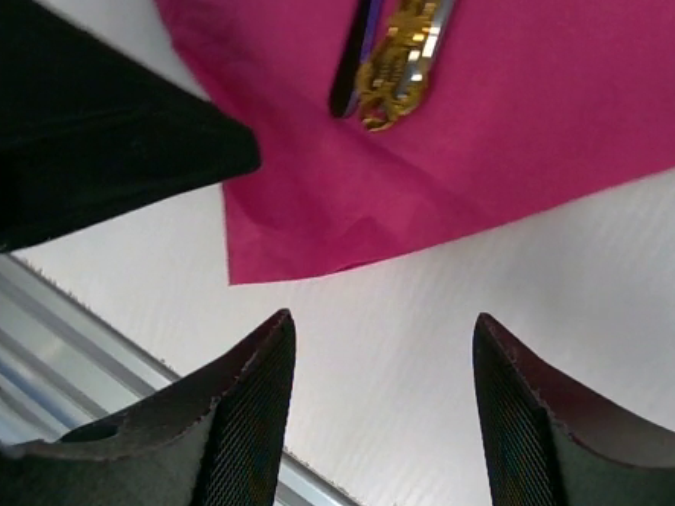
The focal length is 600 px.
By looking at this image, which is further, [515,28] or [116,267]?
[116,267]

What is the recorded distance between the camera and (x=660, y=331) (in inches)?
7.01

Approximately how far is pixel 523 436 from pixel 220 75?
191 mm

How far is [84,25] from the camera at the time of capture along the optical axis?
0.866 feet

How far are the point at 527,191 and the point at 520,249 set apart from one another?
2.0cm

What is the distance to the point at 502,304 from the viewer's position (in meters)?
0.201

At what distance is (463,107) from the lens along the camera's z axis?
0.635 feet

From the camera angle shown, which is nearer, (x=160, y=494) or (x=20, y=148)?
(x=160, y=494)

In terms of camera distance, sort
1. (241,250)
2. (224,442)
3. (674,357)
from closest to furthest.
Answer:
(224,442) < (674,357) < (241,250)

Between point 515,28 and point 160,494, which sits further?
point 515,28

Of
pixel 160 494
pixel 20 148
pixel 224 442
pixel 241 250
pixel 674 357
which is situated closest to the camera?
pixel 160 494

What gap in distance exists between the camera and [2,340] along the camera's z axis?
33.2 cm

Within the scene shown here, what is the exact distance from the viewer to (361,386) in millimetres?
234

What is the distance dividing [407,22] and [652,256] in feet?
0.351

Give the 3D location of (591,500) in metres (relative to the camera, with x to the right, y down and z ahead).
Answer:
(0.025, 0.025, 0.057)

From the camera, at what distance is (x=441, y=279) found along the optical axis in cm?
21.0

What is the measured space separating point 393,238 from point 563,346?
0.069 m

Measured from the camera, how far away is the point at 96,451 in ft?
0.210

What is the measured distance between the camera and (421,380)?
22.1 centimetres

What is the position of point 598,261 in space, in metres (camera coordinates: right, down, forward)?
(0.083, 0.003, 0.183)

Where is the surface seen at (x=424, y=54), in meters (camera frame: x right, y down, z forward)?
(0.028, -0.064, 0.191)

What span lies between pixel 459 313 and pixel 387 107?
0.247 feet
